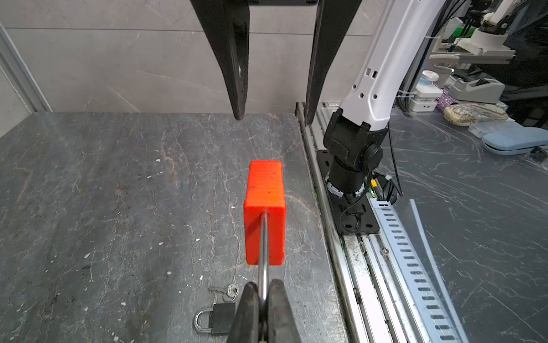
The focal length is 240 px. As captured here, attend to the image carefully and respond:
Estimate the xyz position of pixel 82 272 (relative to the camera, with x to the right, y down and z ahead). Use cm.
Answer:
(-27.4, 13.4, 33.5)

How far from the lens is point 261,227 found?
0.11 metres

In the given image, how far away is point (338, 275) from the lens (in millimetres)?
361

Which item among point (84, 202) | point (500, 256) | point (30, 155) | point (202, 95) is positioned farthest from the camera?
point (202, 95)

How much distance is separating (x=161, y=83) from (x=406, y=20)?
0.60 m

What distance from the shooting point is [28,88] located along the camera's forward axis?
1.964 feet

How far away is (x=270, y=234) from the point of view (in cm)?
12.1

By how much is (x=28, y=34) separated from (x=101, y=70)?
161 millimetres

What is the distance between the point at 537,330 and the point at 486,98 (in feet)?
1.97

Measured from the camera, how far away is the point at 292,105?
0.72 meters

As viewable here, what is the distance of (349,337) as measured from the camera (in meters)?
0.31

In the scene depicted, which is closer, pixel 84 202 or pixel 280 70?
pixel 84 202

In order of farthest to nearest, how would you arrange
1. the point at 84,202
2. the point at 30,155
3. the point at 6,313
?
the point at 30,155 → the point at 84,202 → the point at 6,313

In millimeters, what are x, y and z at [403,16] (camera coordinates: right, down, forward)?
(152, -170, 282)

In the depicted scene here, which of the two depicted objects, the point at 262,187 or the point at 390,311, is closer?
the point at 262,187

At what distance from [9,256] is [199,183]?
291 mm

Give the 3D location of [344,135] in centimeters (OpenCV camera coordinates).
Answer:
(10.5, -5.2, 36.6)

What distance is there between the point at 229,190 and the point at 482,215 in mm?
459

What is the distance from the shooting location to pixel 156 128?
0.59 m

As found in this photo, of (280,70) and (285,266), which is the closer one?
(285,266)

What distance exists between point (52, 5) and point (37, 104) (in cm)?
26.0

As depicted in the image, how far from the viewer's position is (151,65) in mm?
615

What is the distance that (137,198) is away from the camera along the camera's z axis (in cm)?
43.0
